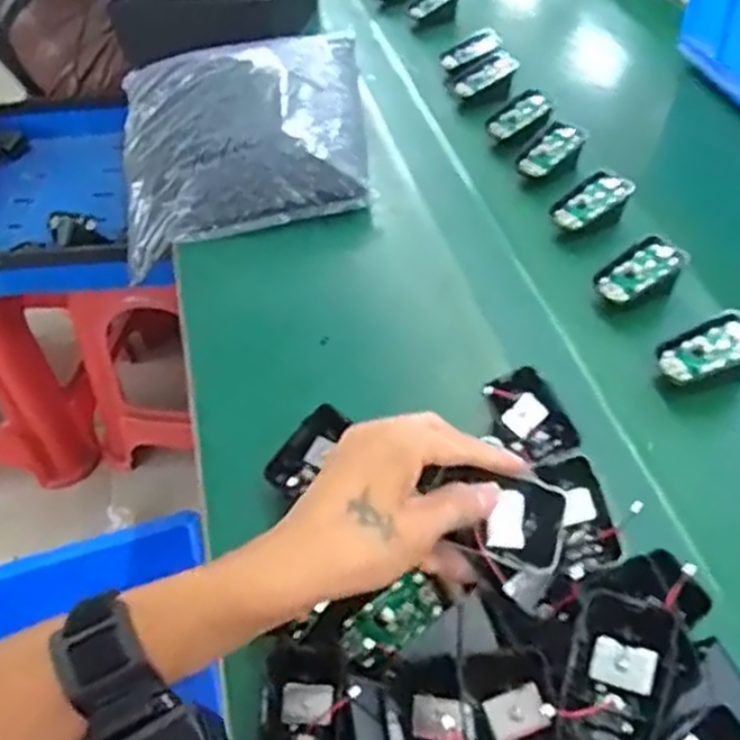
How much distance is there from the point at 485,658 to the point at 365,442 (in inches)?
4.78

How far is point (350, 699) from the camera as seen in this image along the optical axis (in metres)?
0.428

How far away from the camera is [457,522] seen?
1.331 ft

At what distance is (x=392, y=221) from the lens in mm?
793

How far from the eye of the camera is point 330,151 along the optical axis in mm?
823

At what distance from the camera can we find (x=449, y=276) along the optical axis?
0.746 m

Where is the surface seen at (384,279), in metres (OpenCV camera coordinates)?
(0.013, -0.085, 0.749)

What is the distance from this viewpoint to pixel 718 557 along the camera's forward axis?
1.716ft

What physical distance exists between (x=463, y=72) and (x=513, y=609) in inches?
27.19

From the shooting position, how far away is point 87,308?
1.363m

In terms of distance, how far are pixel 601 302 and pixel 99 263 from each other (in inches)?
29.49

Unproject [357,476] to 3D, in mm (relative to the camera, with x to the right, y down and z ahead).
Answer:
(-6, 50, 381)

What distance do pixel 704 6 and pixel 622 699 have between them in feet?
2.559

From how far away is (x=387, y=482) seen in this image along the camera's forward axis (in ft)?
1.257

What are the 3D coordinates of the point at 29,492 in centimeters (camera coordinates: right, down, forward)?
(-64.9, 23.3, 154.2)

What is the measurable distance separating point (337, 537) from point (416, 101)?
0.684 metres

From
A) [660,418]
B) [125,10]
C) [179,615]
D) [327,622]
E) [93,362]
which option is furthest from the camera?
[93,362]

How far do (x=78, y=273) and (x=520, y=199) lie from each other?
66.4cm

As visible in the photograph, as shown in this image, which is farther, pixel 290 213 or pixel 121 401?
pixel 121 401

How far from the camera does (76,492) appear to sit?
5.042 feet

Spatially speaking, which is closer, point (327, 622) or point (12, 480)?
point (327, 622)

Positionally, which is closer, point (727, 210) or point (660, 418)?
point (660, 418)

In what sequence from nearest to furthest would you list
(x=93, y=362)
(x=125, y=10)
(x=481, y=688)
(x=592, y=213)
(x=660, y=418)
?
(x=481, y=688), (x=660, y=418), (x=592, y=213), (x=125, y=10), (x=93, y=362)
